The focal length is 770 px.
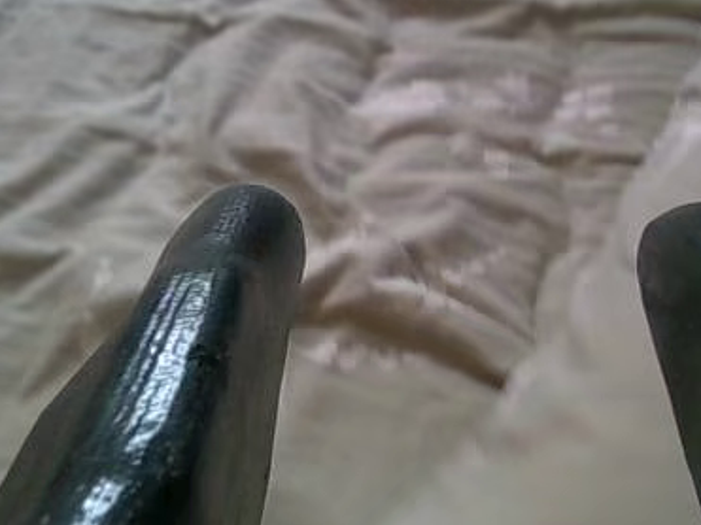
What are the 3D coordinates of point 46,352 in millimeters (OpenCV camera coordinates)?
(-167, 48, 437)

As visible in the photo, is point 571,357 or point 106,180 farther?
point 106,180

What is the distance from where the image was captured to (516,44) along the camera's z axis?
0.580 meters

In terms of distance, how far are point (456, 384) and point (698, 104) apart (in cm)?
21.8

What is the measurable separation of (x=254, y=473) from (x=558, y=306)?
1.280ft

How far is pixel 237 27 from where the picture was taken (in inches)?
23.25

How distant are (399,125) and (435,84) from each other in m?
0.052

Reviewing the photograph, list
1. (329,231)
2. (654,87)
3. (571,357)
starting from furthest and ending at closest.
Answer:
(654,87)
(329,231)
(571,357)

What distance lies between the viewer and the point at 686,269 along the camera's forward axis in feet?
0.286

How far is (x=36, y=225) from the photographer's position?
0.485 m

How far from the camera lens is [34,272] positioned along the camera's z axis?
46.6 centimetres

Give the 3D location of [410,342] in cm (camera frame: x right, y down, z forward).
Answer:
(3.4, 4.5, 43.1)

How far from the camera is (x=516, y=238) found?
0.476 m

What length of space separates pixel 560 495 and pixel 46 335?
0.301 m

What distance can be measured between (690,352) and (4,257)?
45.6 cm

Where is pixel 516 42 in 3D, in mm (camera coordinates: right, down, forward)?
(132, -176, 582)

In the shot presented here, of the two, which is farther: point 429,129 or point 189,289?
point 429,129

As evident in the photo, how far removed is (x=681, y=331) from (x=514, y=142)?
0.450 meters

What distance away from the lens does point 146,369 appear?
6.4cm

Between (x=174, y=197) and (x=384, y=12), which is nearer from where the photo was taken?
(x=174, y=197)

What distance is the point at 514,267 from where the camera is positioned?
0.466 meters

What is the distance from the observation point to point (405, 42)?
583 millimetres

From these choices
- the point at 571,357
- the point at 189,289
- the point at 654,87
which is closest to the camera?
the point at 189,289
